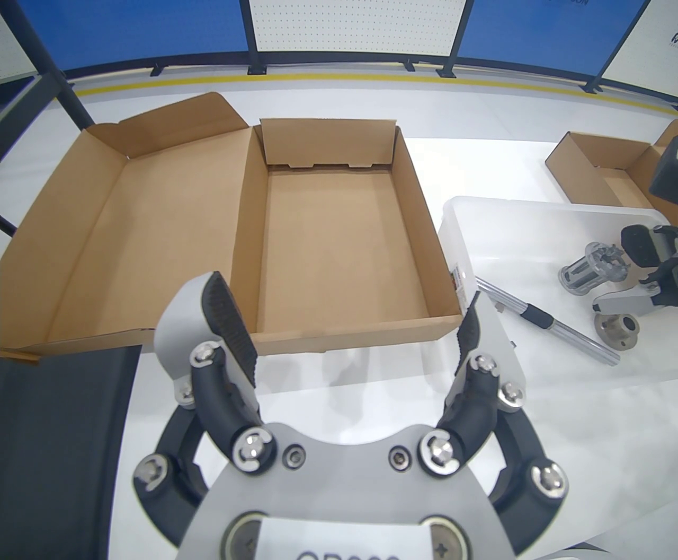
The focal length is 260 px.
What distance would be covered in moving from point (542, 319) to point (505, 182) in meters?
0.26

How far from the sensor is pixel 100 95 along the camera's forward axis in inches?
50.77

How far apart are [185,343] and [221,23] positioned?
1.86 m

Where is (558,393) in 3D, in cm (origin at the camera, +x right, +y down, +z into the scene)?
(25.0, 12.5, 27.0)

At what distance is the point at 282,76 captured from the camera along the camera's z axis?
1536 millimetres

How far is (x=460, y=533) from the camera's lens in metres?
0.05

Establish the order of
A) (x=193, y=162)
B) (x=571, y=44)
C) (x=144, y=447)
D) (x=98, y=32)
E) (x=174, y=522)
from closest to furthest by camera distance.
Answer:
(x=174, y=522) → (x=144, y=447) → (x=193, y=162) → (x=98, y=32) → (x=571, y=44)

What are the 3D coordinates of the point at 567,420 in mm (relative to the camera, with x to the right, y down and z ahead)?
(253, 151, 258)

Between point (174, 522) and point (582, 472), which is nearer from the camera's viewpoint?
point (174, 522)

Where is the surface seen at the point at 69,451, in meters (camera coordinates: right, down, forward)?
(-0.256, 0.162, 0.217)

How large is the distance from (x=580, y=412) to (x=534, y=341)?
88 mm

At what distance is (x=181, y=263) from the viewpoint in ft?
0.82

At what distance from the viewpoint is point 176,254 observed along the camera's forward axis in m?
0.26

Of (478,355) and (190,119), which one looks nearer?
(478,355)

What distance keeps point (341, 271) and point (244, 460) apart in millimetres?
264

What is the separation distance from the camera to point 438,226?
14.45 inches

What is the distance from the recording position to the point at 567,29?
139.3cm

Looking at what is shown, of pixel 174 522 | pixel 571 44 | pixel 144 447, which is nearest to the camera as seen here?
pixel 174 522

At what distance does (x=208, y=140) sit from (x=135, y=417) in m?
0.35

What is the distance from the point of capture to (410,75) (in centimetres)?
164.2

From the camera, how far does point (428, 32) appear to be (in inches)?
57.38

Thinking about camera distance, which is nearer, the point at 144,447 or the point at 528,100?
the point at 144,447

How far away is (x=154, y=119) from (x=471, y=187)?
1.607 ft
